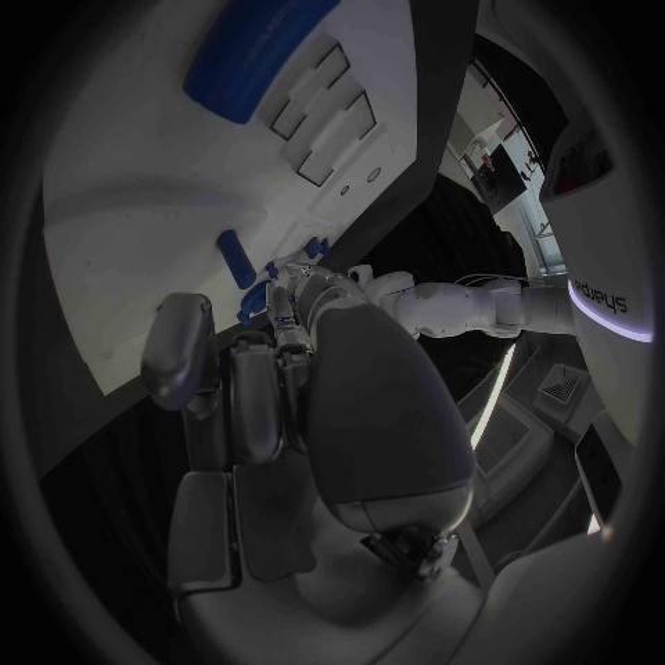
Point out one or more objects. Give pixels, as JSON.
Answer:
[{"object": "big cylinder", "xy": [256, 57]}]

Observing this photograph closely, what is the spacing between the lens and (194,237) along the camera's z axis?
0.10 meters

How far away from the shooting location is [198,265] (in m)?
0.13

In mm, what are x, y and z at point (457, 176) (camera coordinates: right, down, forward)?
(1066, -1015, 1109)

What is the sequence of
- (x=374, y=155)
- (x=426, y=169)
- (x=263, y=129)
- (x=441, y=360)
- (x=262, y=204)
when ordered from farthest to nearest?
(x=441, y=360) → (x=426, y=169) → (x=374, y=155) → (x=262, y=204) → (x=263, y=129)

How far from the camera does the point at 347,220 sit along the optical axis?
1.022ft

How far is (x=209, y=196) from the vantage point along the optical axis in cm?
9.9

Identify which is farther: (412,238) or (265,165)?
(412,238)

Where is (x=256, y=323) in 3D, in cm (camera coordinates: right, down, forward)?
(-18.4, -1.6, 46.7)

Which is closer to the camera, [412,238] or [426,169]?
[426,169]

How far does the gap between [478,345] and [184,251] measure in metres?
1.71

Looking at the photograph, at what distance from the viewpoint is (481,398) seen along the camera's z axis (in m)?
2.00

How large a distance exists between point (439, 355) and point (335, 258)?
1.18 m

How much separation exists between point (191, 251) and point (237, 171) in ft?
0.19

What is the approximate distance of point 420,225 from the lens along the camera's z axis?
43.04 inches

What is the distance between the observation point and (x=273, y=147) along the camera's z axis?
10.7 centimetres

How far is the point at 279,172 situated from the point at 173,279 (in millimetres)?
109

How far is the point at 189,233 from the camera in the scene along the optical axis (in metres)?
0.10
